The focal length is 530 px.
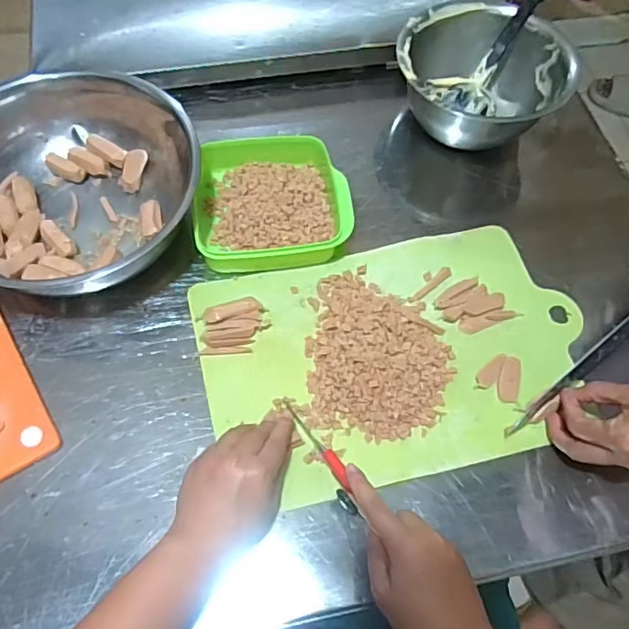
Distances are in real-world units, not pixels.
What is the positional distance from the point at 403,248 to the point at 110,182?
0.331 m

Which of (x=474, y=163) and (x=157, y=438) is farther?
(x=474, y=163)

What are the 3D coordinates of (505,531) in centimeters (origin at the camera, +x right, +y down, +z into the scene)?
(16.0, 18.3, 44.0)

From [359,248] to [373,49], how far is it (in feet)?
0.876

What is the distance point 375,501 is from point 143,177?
424 millimetres

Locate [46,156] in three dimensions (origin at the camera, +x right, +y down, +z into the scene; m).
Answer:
(-0.293, -0.171, 0.572)

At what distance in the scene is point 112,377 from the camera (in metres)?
0.483

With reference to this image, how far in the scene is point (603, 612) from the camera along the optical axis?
820 millimetres

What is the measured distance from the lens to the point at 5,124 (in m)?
0.527

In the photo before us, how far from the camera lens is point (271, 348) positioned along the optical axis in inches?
19.96

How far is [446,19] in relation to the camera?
0.631m

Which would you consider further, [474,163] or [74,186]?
[474,163]

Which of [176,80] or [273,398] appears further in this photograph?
[176,80]

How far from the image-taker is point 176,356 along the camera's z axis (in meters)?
0.500

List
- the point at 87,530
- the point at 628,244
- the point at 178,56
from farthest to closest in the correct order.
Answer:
the point at 178,56 > the point at 628,244 > the point at 87,530

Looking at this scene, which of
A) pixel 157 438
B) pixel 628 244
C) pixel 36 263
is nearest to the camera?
pixel 157 438

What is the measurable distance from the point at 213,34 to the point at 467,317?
0.454 meters

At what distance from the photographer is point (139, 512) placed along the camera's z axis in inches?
16.88

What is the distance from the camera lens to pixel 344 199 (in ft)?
1.804

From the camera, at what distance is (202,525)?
362 millimetres

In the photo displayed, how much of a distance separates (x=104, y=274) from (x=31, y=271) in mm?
80

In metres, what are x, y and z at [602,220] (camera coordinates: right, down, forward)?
(0.311, -0.100, 0.590)

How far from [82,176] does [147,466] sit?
13.09 inches
